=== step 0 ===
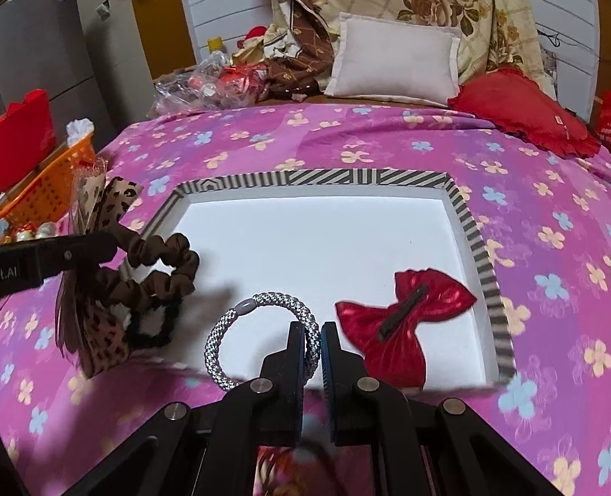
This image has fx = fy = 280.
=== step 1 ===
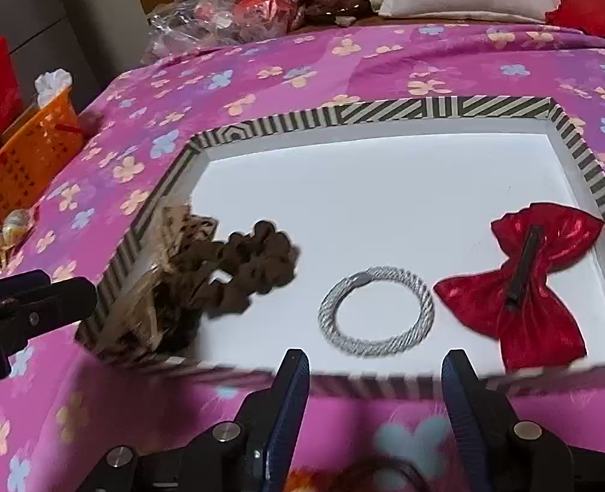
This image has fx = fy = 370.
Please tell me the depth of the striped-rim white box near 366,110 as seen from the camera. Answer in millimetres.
Around 294 millimeters
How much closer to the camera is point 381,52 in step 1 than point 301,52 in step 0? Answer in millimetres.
306 millimeters
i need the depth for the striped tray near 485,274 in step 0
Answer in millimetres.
Around 182 millimeters
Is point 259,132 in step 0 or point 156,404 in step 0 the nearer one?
Point 156,404 in step 0
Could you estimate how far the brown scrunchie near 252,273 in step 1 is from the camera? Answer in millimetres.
Around 225 millimeters
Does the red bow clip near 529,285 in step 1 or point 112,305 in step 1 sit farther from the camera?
Point 112,305 in step 1
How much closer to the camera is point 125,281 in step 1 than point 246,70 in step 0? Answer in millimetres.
563 millimeters
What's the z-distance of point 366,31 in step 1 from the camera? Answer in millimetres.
Around 548 millimeters
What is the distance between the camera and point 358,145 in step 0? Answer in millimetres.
Around 418 millimeters
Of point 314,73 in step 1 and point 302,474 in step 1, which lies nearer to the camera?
Point 302,474 in step 1
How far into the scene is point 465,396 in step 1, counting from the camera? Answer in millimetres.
Around 83 millimeters
